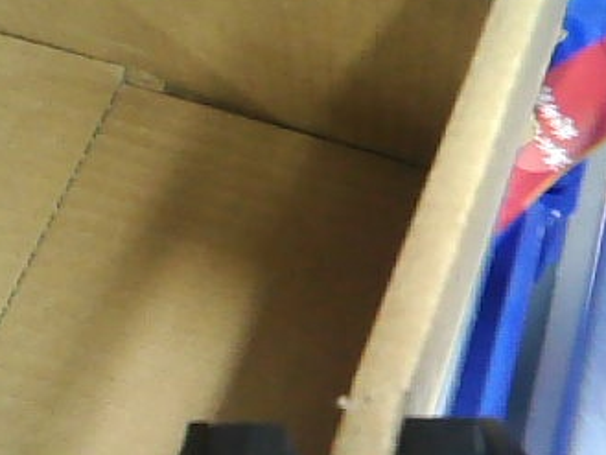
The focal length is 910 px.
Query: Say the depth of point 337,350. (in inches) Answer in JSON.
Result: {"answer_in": 12.4}
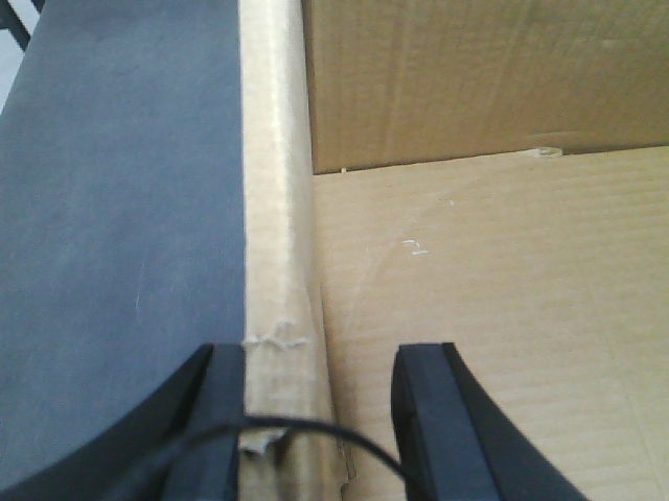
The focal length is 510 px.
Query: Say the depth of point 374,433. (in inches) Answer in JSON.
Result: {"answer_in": 9.9}
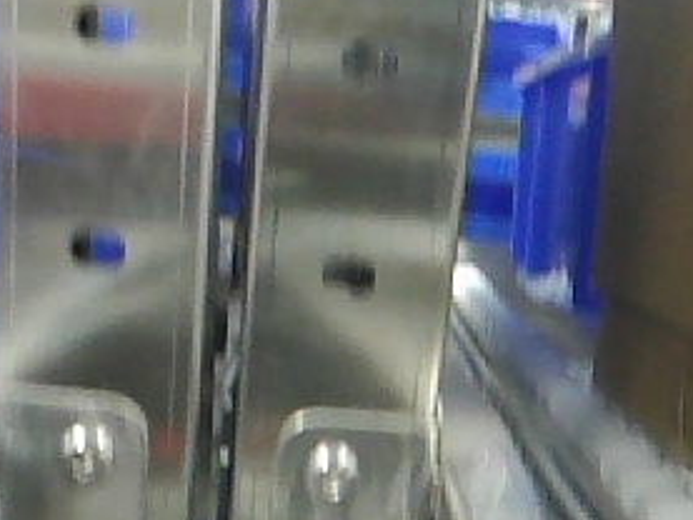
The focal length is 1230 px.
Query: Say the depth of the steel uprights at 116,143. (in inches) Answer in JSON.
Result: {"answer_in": 11.1}
